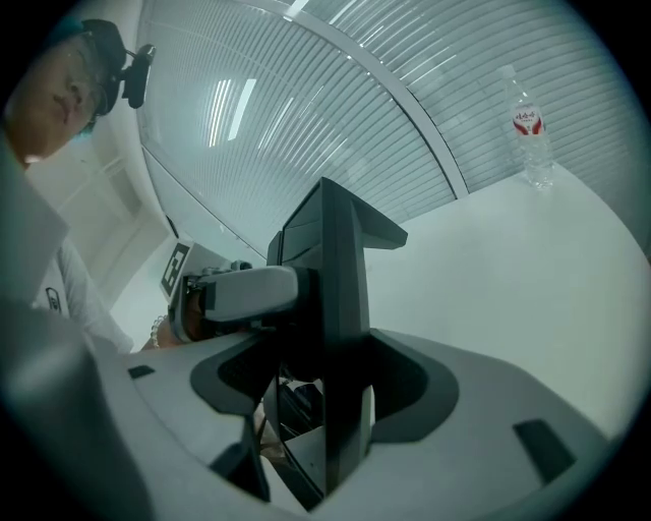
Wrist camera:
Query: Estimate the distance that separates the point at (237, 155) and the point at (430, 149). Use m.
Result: 0.68m
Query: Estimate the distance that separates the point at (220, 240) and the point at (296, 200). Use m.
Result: 1.00m
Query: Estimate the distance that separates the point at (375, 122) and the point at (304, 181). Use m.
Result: 0.30m
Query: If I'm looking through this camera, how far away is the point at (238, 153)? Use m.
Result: 0.50m
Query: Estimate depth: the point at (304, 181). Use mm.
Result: 514mm
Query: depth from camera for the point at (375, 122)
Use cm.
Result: 30cm
